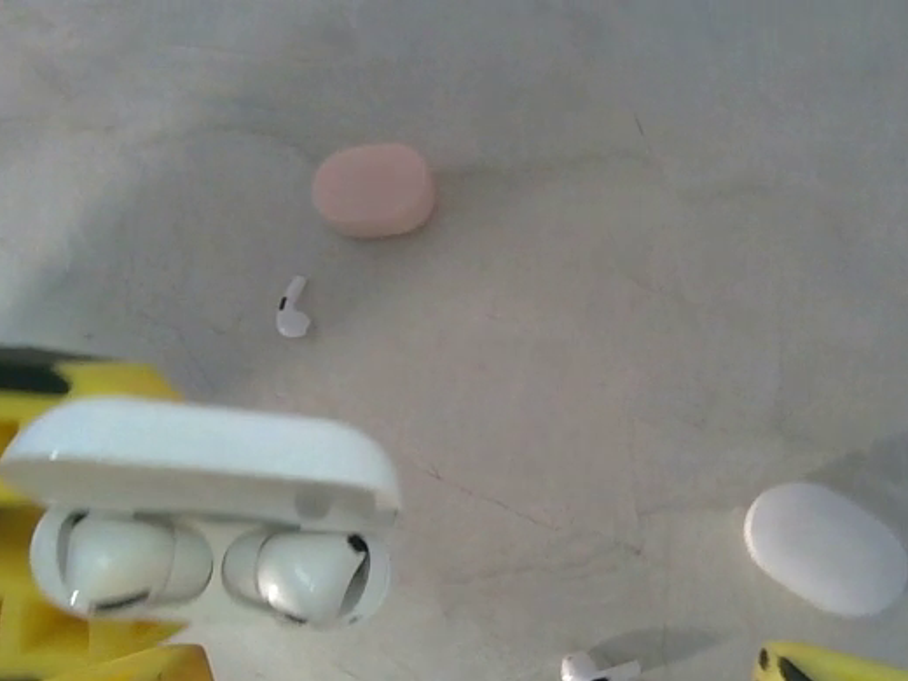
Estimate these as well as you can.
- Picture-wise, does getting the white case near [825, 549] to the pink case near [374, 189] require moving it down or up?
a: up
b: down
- a: up
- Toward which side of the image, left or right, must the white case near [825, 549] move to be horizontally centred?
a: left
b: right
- a: left
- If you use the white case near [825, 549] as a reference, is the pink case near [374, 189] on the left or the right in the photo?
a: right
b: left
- b: left
